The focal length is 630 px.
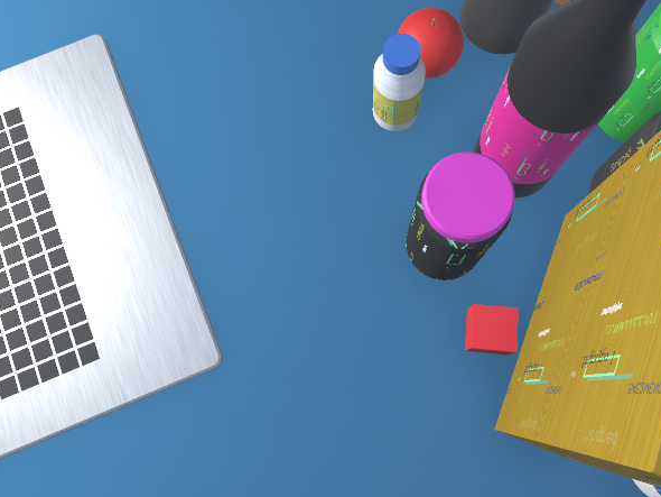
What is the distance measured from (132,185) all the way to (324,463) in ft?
1.013

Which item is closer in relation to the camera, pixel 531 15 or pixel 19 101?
pixel 531 15

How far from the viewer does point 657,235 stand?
33.3 cm

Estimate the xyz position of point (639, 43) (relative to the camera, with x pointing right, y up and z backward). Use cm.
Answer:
(24.2, 16.1, -49.6)

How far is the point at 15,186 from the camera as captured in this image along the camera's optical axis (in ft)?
1.983

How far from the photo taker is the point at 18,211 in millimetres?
599

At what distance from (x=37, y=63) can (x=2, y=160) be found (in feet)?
0.345

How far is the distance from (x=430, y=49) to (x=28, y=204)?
0.400 meters

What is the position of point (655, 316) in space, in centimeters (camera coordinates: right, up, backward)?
(15.2, -3.2, -29.5)

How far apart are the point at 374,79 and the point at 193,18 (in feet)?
0.742

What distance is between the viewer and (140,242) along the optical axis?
58.6cm

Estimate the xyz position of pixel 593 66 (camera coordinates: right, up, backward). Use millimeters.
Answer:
(158, 109, -380)

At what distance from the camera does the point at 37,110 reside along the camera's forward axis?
622 millimetres

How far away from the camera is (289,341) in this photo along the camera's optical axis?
1.872 feet

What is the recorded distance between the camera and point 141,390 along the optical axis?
0.556 metres

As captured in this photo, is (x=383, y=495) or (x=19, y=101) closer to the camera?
(x=383, y=495)

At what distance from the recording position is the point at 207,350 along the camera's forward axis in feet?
1.839

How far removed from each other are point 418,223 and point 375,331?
0.455ft

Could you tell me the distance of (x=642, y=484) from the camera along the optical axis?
0.512 m

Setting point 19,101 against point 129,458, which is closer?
point 129,458

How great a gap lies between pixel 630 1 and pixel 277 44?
0.379m
